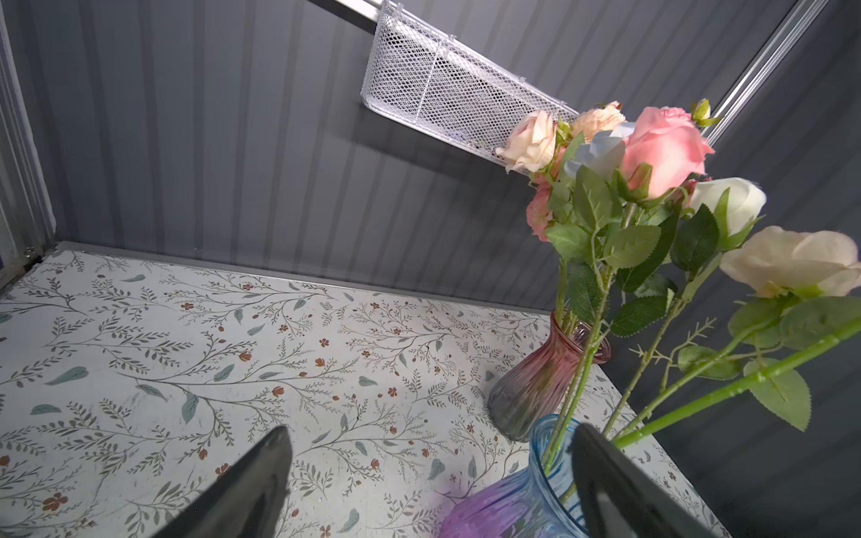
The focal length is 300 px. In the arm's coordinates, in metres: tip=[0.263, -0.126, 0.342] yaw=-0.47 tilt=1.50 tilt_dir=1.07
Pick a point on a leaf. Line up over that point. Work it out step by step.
Leaf: pixel (781, 393)
Where the gripper would land: below the picture
Error right in the picture ≈ 0.313 m
Error up in the picture ≈ 0.104 m
Picture right, in the arm's axes = (cos(yaw), sin(yaw)) = (cos(-0.47), sin(-0.47)) = (0.892, -0.453)
Picture up, in the arm's axes = (-sin(yaw), cos(yaw)) = (0.453, 0.892)
Move = error right * picture right + error up * picture up = 0.313 * (0.892, -0.453) + 0.104 * (0.453, 0.892) = (0.326, -0.049) m
Target = tip + move = (0.263, -0.126) + (0.326, -0.049) = (0.589, -0.175) m
Length of the move = sqrt(0.326^2 + (-0.049)^2) = 0.330 m
Already lined up (within 0.02 m)? 0.330 >= 0.02, so no
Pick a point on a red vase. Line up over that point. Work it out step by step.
Red vase: pixel (527, 393)
Where the gripper would land: below the picture
Error right in the picture ≈ 0.262 m
Error up in the picture ≈ 0.261 m
Picture right, in the arm's axes = (cos(yaw), sin(yaw)) = (cos(-0.47), sin(-0.47)) = (0.892, -0.453)
Picture up, in the arm's axes = (-sin(yaw), cos(yaw)) = (0.453, 0.892)
Move = error right * picture right + error up * picture up = 0.262 * (0.892, -0.453) + 0.261 * (0.453, 0.892) = (0.352, 0.114) m
Target = tip + move = (0.263, -0.126) + (0.352, 0.114) = (0.615, -0.012) m
Length of the move = sqrt(0.352^2 + 0.114^2) = 0.370 m
Already lined up (within 0.02 m)? 0.370 >= 0.02, so no
